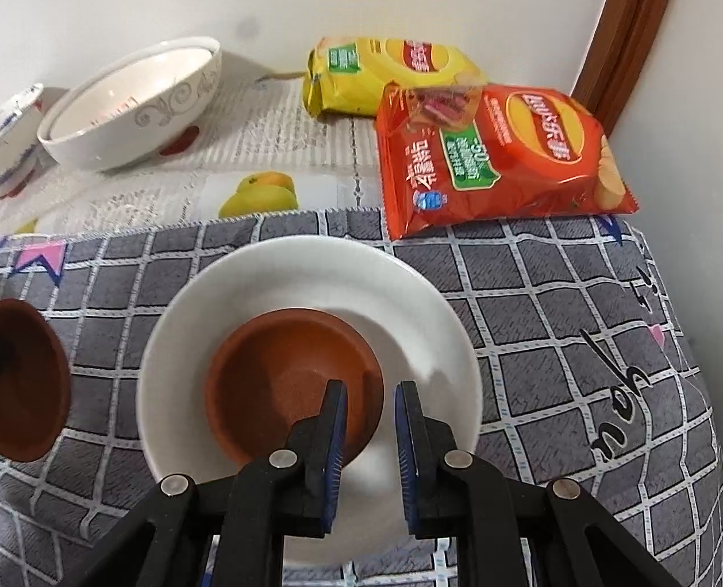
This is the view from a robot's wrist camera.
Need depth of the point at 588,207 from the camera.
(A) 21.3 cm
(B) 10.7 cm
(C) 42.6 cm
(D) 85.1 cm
A

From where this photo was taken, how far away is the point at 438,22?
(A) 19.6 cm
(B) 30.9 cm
B

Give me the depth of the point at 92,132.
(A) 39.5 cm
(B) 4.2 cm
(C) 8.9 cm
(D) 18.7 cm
D

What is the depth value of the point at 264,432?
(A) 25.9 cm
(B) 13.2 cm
B

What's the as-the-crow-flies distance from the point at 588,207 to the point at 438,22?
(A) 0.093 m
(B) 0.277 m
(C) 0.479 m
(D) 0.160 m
B

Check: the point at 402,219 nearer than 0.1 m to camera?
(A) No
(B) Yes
A

